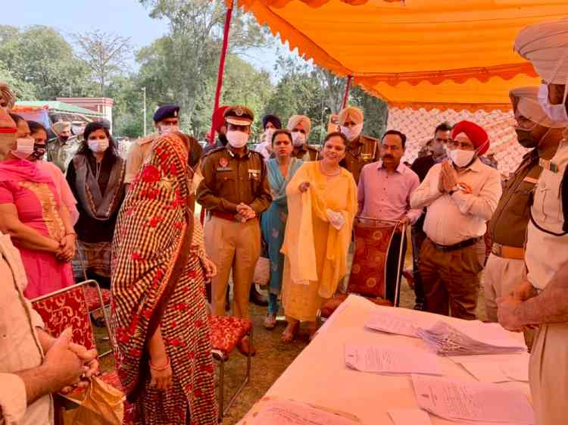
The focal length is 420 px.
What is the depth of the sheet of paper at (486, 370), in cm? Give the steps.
Edges: (460, 364), (512, 380)
True span ≈ 19.1 cm
Apparent span = √((512 − 460)² + (380 − 364)²) = 54 px
Distance from the camera = focal length × true span / apparent span = 420 × 19.1 / 54 = 148.6 cm
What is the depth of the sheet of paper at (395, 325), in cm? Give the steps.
Edges: (367, 319), (419, 329)
True span ≈ 22.8 cm
Apparent span = √((419 − 367)² + (329 − 319)²) = 53 px
Distance from the camera = focal length × true span / apparent span = 420 × 22.8 / 53 = 180.7 cm
